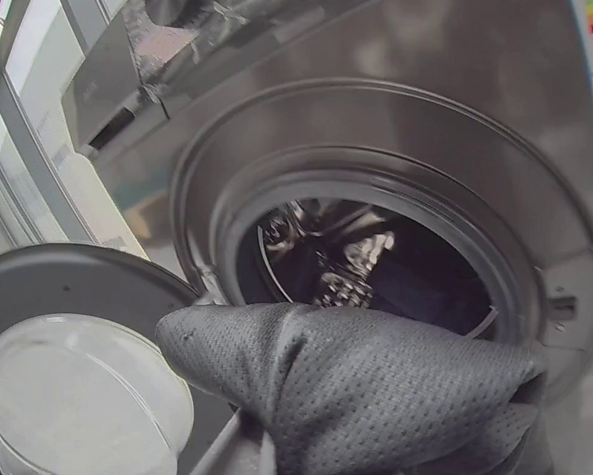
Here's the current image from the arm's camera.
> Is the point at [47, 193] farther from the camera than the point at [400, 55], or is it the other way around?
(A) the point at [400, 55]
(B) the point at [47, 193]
(B)
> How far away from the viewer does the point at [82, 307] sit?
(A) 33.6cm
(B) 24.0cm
(A)
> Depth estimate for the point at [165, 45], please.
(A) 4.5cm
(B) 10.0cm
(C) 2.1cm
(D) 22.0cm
(D)
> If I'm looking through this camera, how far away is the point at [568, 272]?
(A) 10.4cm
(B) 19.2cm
(B)
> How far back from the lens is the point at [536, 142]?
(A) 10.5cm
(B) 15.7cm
(B)
